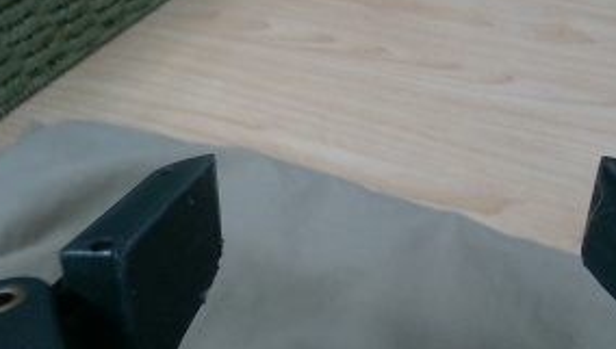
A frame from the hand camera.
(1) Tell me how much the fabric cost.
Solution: Can't tell from the photo.
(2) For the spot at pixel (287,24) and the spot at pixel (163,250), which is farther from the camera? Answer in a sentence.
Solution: The spot at pixel (287,24) sits farther back.
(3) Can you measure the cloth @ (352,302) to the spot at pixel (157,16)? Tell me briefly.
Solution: Straight line: 26.8 centimeters.
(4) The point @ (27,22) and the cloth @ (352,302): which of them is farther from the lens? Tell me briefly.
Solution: Probably the point @ (27,22).
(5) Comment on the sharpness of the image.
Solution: The image is somewhat soft and low in resolution.
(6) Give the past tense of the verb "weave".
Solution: Wove
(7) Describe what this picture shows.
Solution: Two dark gripper fingers are over a grayish-beige cloth on a light wood-look surface, with a green woven-textured item in the upper left corner.
